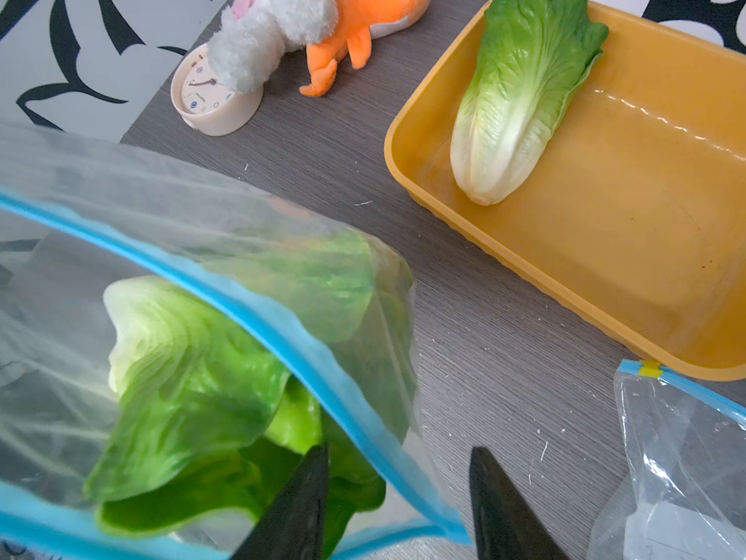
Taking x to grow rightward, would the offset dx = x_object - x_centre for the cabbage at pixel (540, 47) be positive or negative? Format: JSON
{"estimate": "positive"}
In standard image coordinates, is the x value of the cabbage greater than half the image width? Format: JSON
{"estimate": "yes"}
